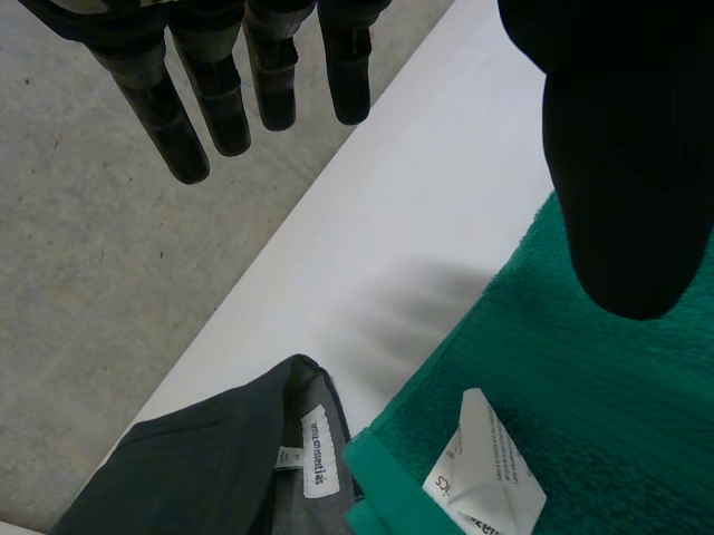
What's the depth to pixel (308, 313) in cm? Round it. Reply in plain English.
Roughly 37 cm.
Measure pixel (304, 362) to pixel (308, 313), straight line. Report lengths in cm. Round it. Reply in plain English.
Just about 10 cm.
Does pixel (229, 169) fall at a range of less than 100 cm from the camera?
yes
